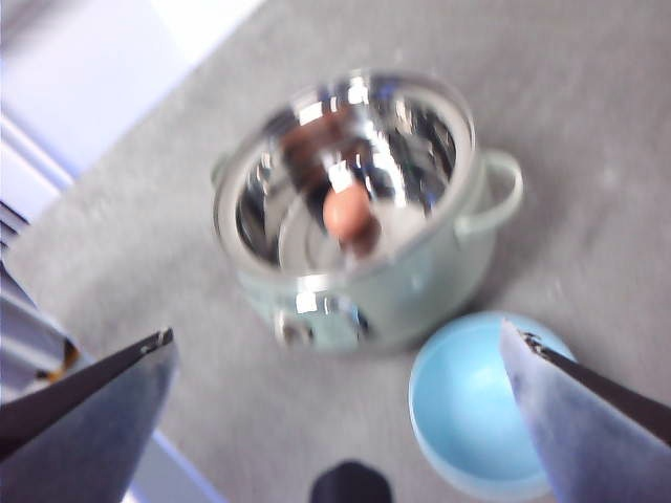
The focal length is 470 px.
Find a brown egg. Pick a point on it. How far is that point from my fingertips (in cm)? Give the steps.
Where the fingertips would meet: pixel (343, 341), depth ≈ 13.4 cm
Brown egg: pixel (346, 206), depth ≈ 43.9 cm
Ahead = object depth − fingertip depth = 43.9 − 13.4 = 30.5 cm
Right of the fingertips ≈ 0.3 cm
Down from the fingertips ≈ -6.6 cm
Straight-line distance = √(ahead² + right² + down²) = √(30.5² + 0.3² + (-6.6)²) = 31.2 cm
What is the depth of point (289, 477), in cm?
40.2
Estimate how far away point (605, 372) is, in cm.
36.5
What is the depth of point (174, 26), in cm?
135.6
